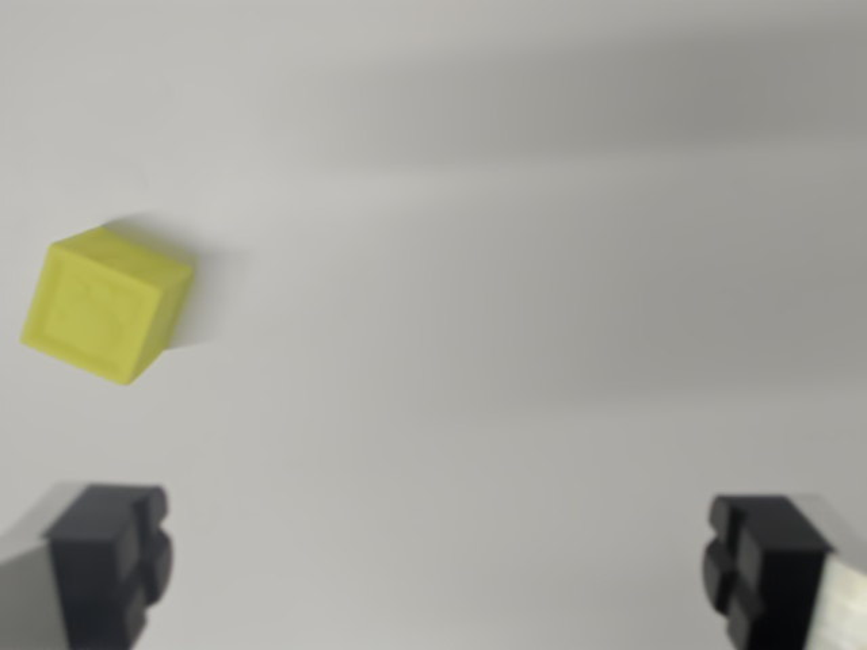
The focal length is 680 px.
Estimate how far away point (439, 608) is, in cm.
44.2
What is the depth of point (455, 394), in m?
0.403
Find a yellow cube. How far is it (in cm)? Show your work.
Location: (106, 305)
Edges: (80, 366), (131, 243)
Apparent size = sqrt((131 - 80)^2 + (366 - 243)^2) = 133 px
Actual size: about 6.9 cm
Distance = focal length * actual size / apparent size = 680 * 6.9 / 133 = 35.3 cm
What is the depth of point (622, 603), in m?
0.444
